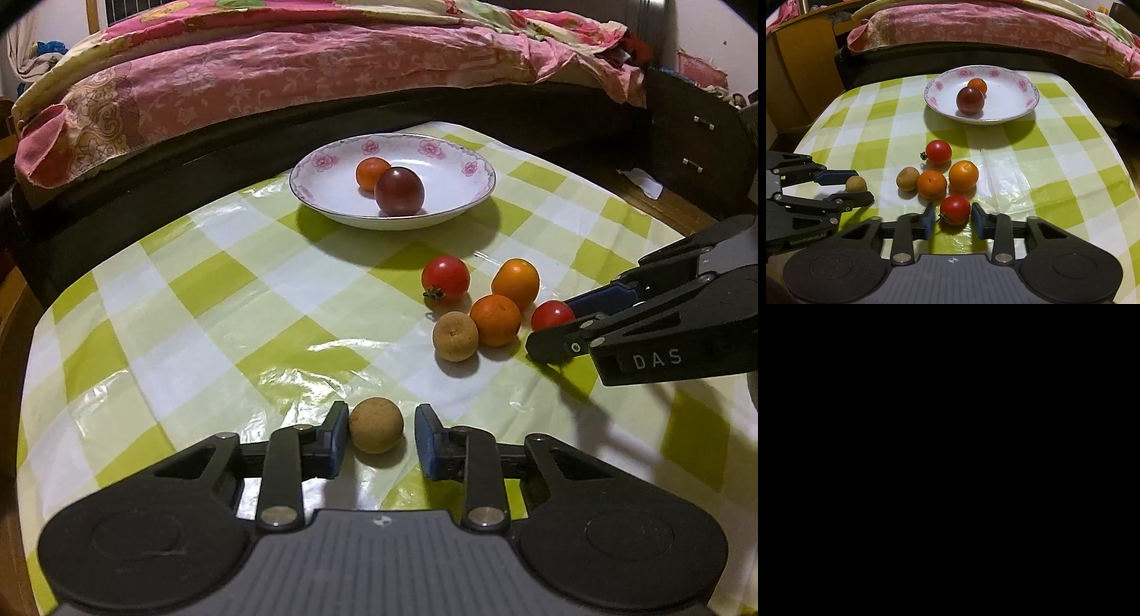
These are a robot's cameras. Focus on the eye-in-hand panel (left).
What distance is there between the spot at pixel (383, 442) and the tan longan near (375, 425)?
Answer:
0.3 inches
How far from the camera would you say the tan longan near (375, 425) is?
A: 5.6 inches
B: 4.0 inches
Answer:
A
How much more depth does the pink quilt near (285, 61) have than the green-and-white checked plastic cover near (199, 303)?
A: 5.2 inches
B: 1.3 inches
C: 2.6 inches
Answer:
C
How far from the camera would you say the spot at pixel (403, 166) is?
A: 13.2 inches
B: 25.5 inches
Answer:
A
